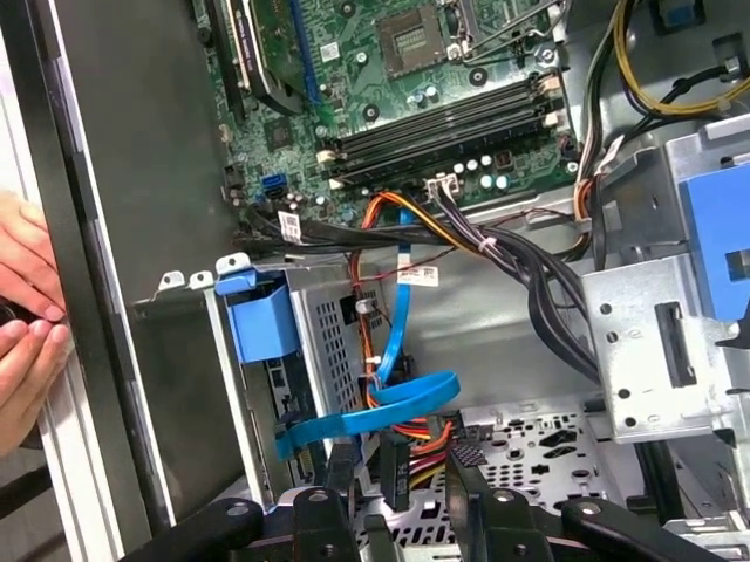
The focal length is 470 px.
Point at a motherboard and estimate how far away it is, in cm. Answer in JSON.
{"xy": [349, 100], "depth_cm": 33.0}
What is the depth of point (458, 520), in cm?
13.3
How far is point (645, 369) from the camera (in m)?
0.157
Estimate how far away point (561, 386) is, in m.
0.319
